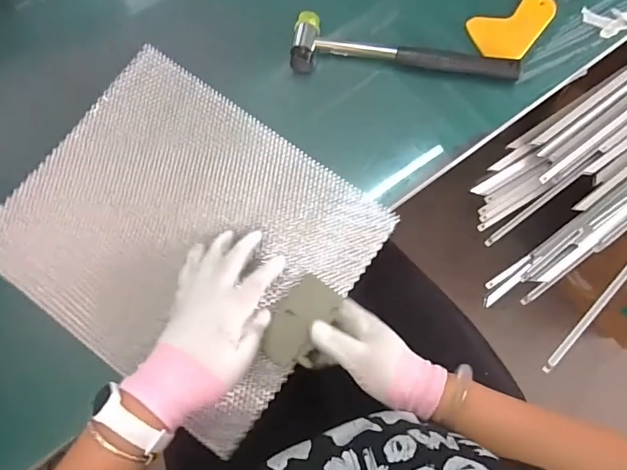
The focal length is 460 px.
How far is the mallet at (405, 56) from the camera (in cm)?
49.5
